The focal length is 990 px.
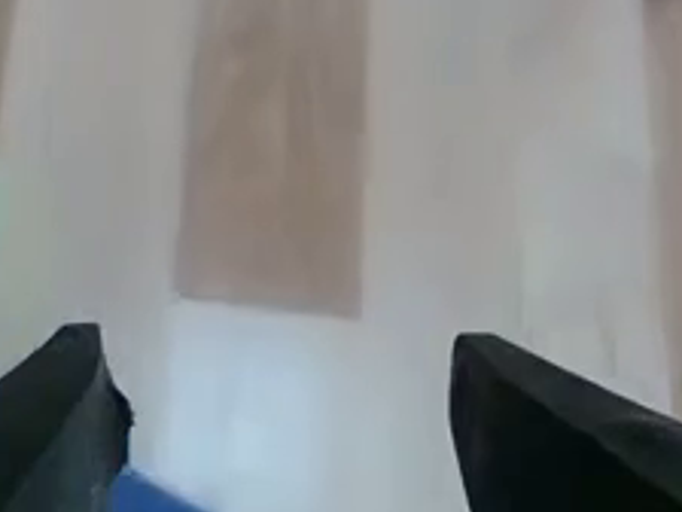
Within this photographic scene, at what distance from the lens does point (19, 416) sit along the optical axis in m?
0.079

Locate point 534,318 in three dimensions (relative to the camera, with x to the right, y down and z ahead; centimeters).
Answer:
(4.7, 1.5, 25.9)

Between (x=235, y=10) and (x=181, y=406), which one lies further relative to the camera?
(x=235, y=10)

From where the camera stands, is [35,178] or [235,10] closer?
[35,178]

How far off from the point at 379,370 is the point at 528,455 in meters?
0.148

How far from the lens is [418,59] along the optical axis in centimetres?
26.4

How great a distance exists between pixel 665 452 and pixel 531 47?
214 millimetres

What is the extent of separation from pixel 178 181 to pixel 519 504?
0.151 metres

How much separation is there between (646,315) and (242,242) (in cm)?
11.2

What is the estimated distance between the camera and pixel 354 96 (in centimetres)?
25.3

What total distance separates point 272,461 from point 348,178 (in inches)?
2.79

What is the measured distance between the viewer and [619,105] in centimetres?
28.7

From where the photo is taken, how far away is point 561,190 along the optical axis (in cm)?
27.2

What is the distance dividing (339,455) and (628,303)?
0.092 meters

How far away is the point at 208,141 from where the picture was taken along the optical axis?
0.766 ft

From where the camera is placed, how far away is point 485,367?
98 mm

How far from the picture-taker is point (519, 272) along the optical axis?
26.0 centimetres

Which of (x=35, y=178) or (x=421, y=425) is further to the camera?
(x=421, y=425)

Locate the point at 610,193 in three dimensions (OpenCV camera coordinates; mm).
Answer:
(71, -17, 278)

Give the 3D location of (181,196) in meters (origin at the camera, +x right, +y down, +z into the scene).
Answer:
(-0.037, -0.014, 0.227)

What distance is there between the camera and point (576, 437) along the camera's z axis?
8.2 centimetres
